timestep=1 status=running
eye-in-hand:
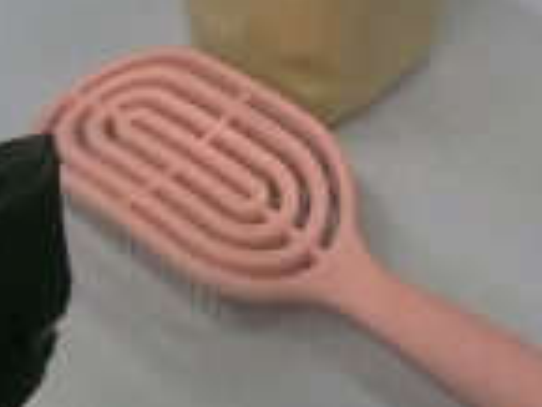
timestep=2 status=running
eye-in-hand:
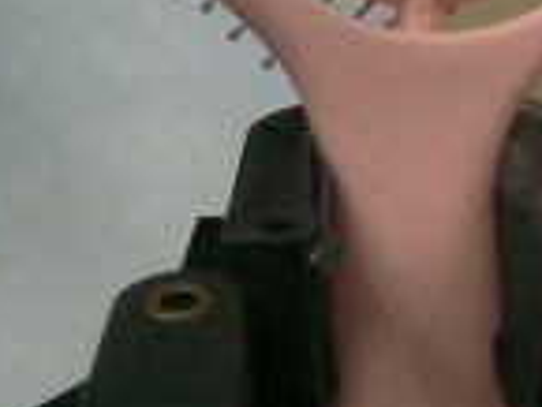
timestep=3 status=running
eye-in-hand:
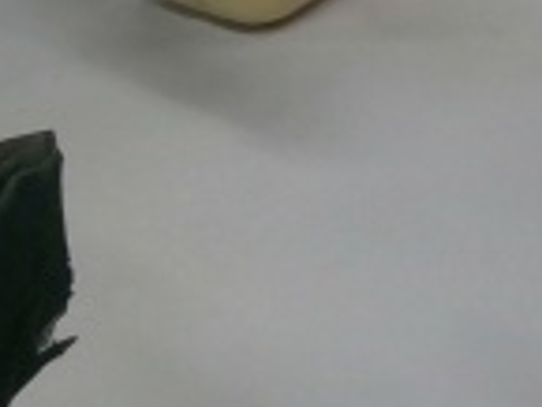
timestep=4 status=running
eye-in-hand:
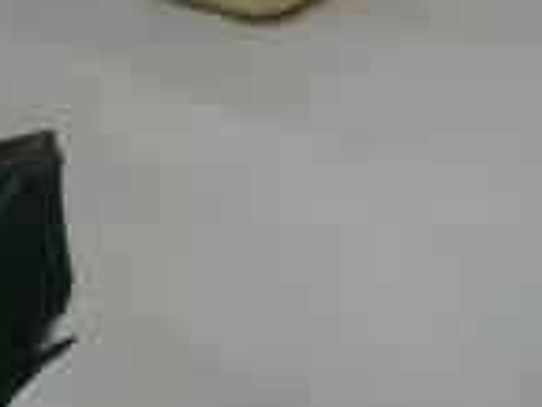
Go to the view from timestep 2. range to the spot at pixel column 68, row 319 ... 23cm
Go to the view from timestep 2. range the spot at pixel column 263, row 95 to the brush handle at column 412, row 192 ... 21cm
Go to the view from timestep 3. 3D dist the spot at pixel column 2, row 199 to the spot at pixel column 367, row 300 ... 15cm
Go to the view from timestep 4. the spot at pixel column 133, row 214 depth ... 25cm
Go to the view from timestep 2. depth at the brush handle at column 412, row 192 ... 9cm
